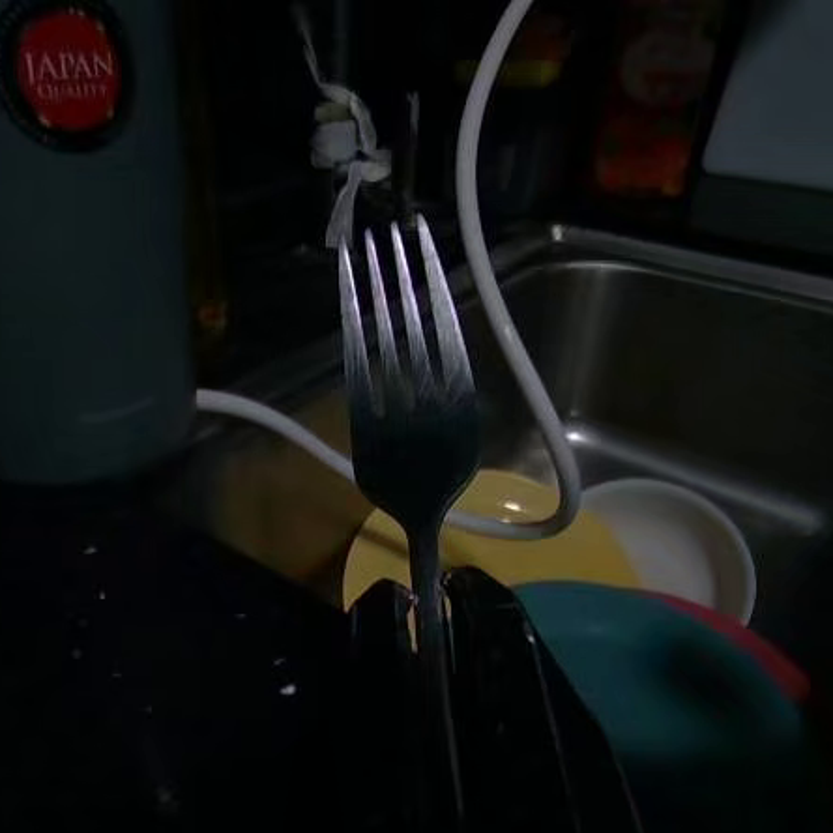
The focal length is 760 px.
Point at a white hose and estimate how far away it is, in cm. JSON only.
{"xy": [208, 401], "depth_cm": 38.4}
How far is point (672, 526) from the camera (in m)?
0.565
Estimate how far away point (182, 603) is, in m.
0.265
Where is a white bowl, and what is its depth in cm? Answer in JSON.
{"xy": [687, 551], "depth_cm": 55.6}
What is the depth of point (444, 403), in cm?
12.3
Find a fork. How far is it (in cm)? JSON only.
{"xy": [418, 440], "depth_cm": 12.1}
